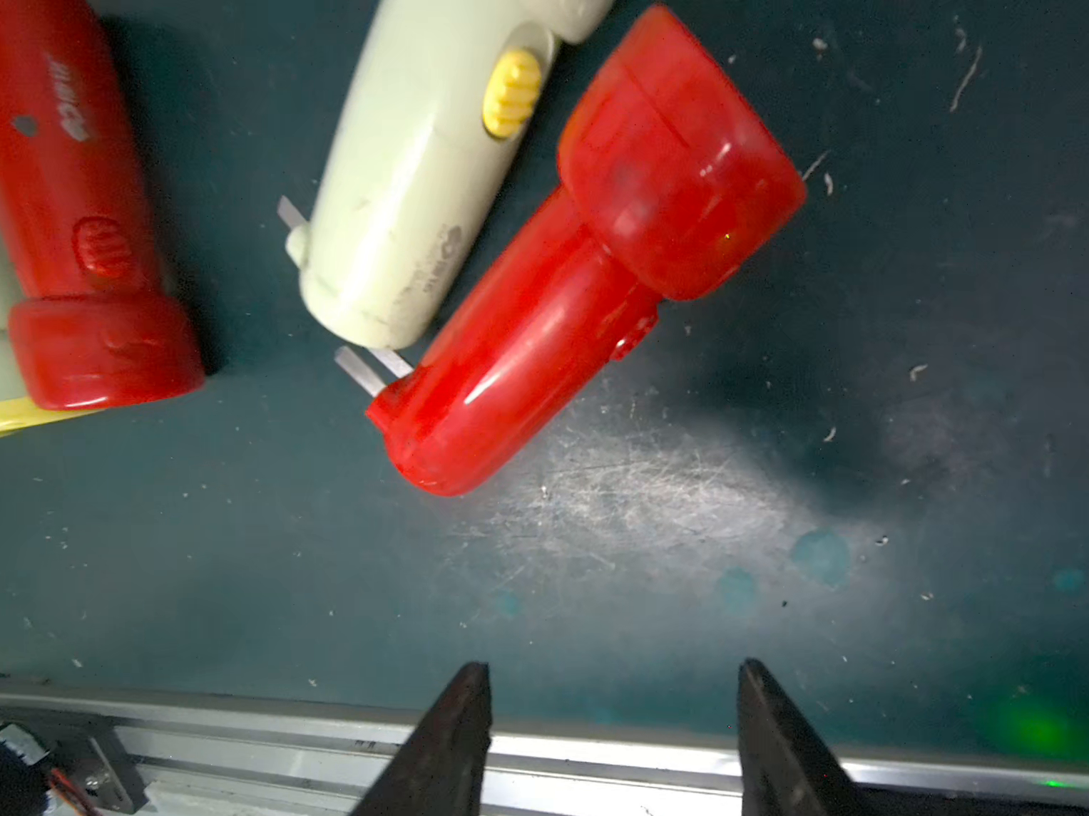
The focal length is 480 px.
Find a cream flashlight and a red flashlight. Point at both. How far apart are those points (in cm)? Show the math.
Cream flashlight: pixel (408, 185), depth ≈ 11.2 cm
Red flashlight: pixel (570, 295), depth ≈ 10.9 cm
Difference in the image plane ≈ 4.5 cm
Depth difference = 11.2 - 10.9 = 0.3 cm
Distance = √(difference in the image plane² + depth difference²) = √(4.5² + 0.3²) = 4.5 cm
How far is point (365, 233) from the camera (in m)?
0.117
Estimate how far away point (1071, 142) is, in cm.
10.2
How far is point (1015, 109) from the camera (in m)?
0.103
